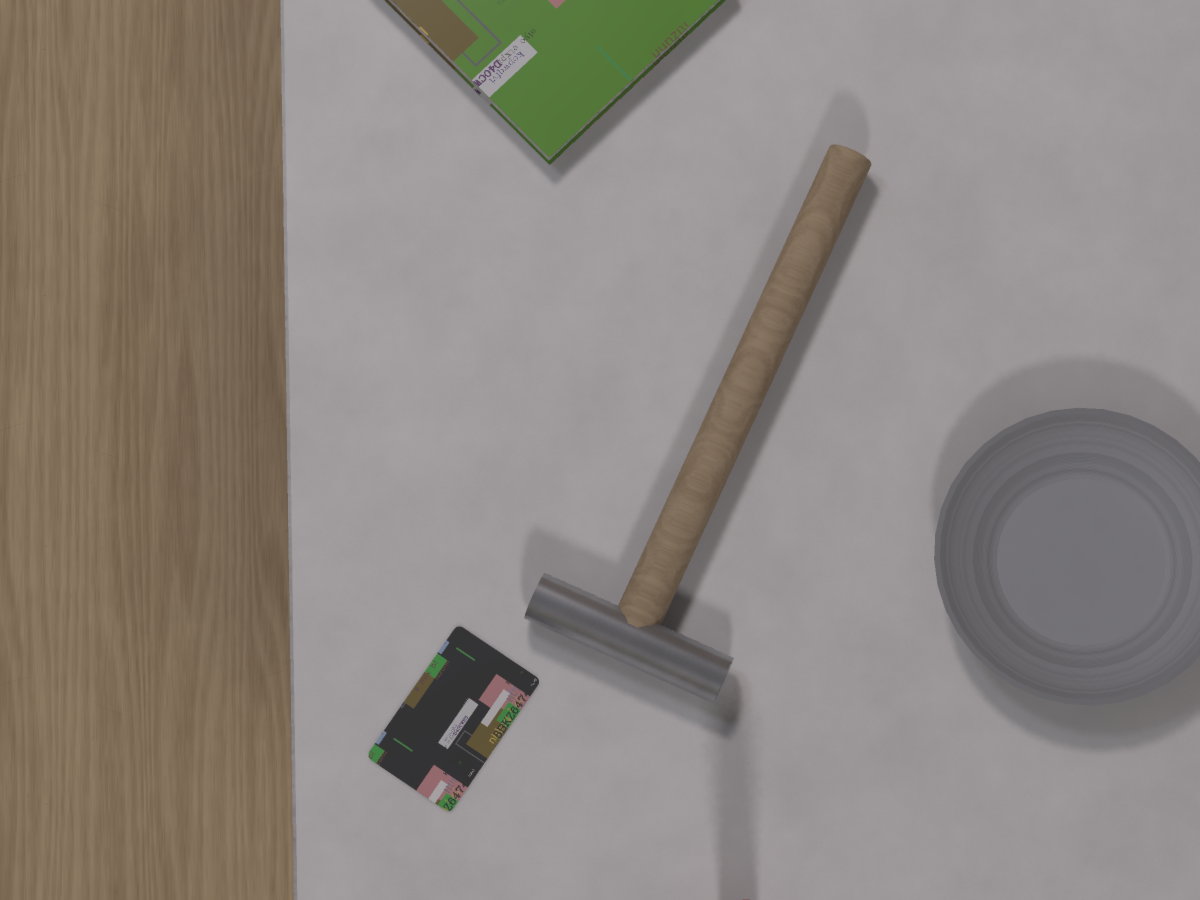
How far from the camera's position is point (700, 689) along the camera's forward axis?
230.0 centimetres

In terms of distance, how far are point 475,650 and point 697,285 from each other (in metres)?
0.23

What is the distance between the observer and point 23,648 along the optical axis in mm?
3062

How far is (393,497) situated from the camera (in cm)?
234.2

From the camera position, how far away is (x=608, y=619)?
2302 mm

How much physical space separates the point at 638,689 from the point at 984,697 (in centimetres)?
18.4

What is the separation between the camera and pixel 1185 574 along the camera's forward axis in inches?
91.57

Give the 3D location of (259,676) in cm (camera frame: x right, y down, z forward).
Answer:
(-23.9, 15.9, 305.8)

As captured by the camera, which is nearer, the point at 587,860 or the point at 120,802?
the point at 587,860

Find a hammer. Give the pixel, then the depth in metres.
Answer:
(709, 461), 2.320 metres

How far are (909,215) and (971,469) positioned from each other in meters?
0.15

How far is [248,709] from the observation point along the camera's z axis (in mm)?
3054

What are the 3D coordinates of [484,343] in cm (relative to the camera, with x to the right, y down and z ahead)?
(-6.2, -5.8, 235.9)

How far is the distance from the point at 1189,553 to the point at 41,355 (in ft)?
3.48

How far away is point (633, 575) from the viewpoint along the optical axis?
2.31m

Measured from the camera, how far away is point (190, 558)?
3075 millimetres

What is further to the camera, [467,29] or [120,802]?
[120,802]
